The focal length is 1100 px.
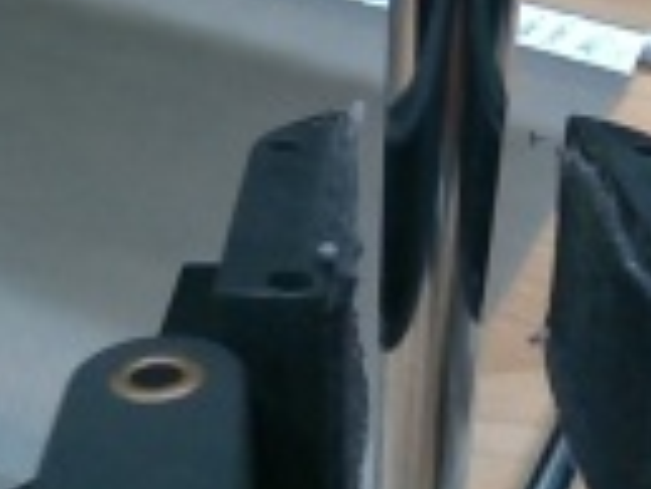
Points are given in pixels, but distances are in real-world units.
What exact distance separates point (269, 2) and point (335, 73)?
5.1cm

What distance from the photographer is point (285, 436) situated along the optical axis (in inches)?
3.04

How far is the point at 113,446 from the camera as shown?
6.6 centimetres

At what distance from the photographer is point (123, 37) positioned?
36.0 cm

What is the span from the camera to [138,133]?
31.8 centimetres

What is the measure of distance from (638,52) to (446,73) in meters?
0.304

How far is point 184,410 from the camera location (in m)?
0.069

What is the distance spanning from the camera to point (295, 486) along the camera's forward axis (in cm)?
7.7

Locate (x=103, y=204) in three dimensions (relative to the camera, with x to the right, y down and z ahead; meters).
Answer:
(-0.058, -0.011, 0.293)

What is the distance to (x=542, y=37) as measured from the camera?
36.8 cm

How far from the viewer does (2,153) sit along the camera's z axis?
30.9 centimetres

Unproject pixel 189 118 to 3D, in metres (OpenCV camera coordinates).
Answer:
(-0.040, -0.038, 0.325)

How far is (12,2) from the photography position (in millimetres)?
378

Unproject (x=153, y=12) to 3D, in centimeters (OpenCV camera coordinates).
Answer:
(-5.9, -8.0, 37.5)
